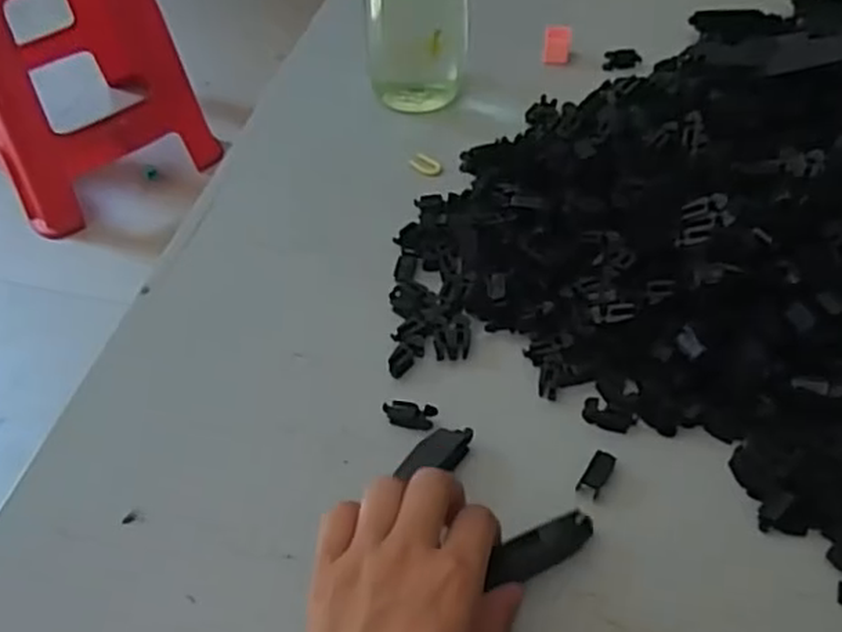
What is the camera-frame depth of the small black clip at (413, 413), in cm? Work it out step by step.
Edge pixels: (381, 406), (434, 417)
Physical size across the line of sight ≈ 3.0 cm
Apparent size = √((434 - 381)² + (417 - 406)²) = 54 px
Focal length ≈ 770 px
Depth = focal length × physical size / apparent size = 770 × 3.0 / 54 = 42.8 cm
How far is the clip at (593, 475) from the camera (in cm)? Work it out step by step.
Edge pixels: (609, 452), (586, 495)
Physical size across the line of sight ≈ 2.5 cm
Apparent size = √((609 - 586)² + (495 - 452)²) = 49 px
Depth = focal length × physical size / apparent size = 770 × 2.5 / 49 = 39.3 cm
